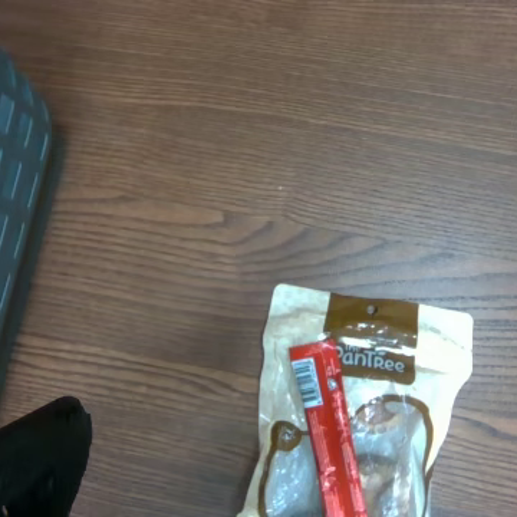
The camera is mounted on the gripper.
hand lateral shift for the beige snack bag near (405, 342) (centimetres; positive means right)	+5.7
hand lateral shift for the white barcode label (centimetres; count right as positive)	-1.7
remaining stroke from the gripper tips to the white barcode label (centimetres)	19.0
approach-axis distance from the gripper tips to the beige snack bag (centimetres)	21.3
